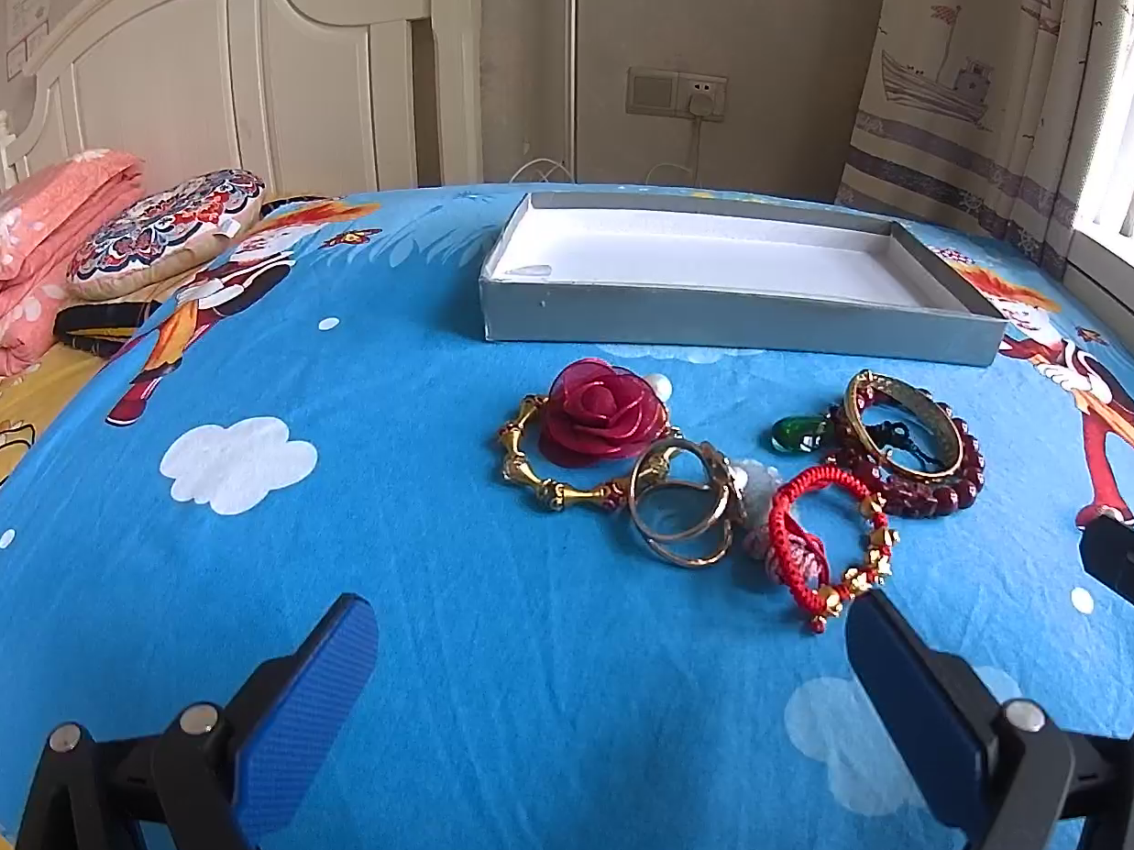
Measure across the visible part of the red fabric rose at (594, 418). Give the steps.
True size ≈ 4.2 cm
Edge pixels: (548, 401), (653, 441)
Size in pixels = √((653 − 548)² + (441 − 401)²) = 112 px
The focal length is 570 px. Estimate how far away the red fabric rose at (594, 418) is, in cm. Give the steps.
Distance from the camera = focal length × true size ÷ size in pixels = 570 × 4.2 ÷ 112 = 21.4 cm
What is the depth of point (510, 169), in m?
0.969
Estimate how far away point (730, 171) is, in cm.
96.4
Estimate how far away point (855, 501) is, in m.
0.201
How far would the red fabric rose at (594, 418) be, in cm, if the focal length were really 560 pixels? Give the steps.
Distance from the camera = focal length × true size ÷ size in pixels = 560 × 4.2 ÷ 112 = 21.0 cm
